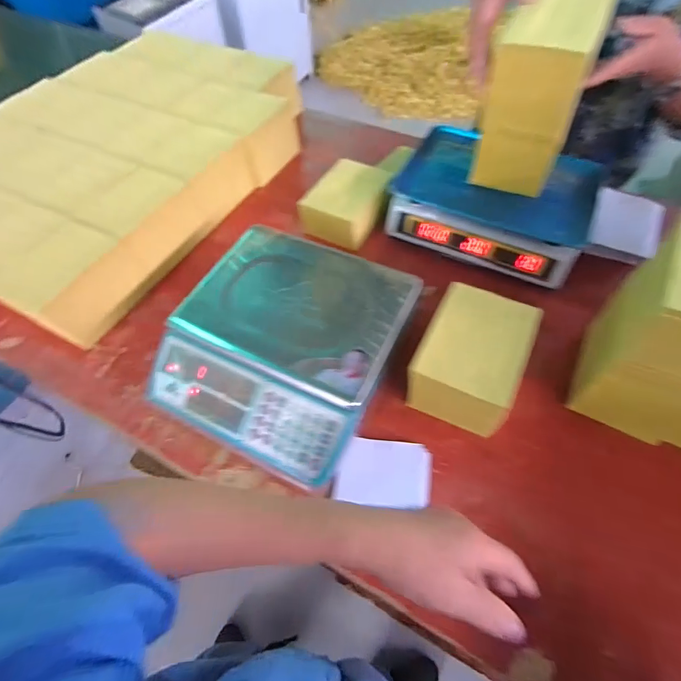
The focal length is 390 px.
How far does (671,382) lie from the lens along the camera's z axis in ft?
1.514

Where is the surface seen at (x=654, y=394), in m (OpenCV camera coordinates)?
(0.393, 0.067, 0.493)

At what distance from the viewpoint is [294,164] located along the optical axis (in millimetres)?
899

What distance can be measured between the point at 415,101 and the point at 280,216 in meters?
2.087

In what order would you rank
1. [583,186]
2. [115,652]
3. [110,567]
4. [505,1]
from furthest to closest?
[583,186] → [505,1] → [110,567] → [115,652]

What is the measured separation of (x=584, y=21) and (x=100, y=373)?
854 millimetres

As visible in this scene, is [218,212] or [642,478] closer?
[642,478]

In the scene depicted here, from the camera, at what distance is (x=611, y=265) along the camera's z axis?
0.591m

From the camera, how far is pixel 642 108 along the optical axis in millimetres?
759

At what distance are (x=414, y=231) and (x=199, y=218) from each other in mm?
405

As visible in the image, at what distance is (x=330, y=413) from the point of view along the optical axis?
0.484 metres

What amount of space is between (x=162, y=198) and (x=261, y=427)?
0.450 m

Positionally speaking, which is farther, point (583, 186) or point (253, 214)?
point (253, 214)

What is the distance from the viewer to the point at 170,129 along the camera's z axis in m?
0.814

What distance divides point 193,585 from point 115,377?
0.799 m

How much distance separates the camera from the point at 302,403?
499 mm

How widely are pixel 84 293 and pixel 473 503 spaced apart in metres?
0.631

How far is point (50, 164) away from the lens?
0.731 meters

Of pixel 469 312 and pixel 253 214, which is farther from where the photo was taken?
pixel 253 214

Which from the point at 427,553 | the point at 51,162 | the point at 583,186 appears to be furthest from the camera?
the point at 51,162

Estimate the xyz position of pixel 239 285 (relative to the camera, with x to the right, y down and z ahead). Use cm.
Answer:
(-14.6, -8.0, 56.7)

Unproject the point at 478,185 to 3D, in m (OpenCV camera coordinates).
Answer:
(0.240, -0.269, 0.683)

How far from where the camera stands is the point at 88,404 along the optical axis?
62.4 cm
